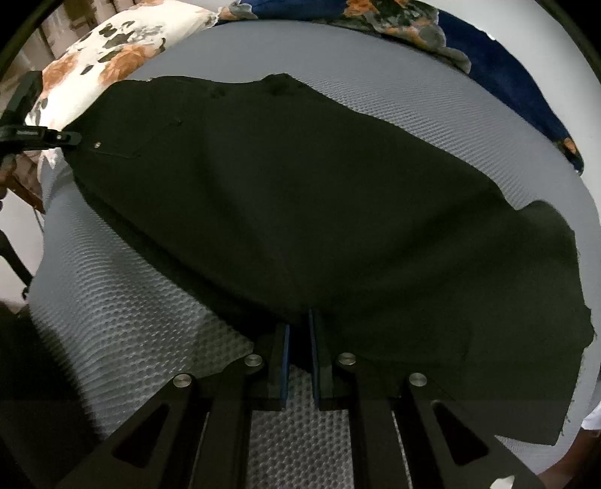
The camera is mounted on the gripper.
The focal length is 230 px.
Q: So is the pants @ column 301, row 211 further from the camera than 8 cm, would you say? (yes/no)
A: yes
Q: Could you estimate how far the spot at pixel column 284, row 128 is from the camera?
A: 0.172 m
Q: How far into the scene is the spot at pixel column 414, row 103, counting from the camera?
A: 0.213 m
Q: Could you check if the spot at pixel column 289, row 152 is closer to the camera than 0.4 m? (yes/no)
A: yes
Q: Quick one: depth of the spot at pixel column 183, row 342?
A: 0.129 m
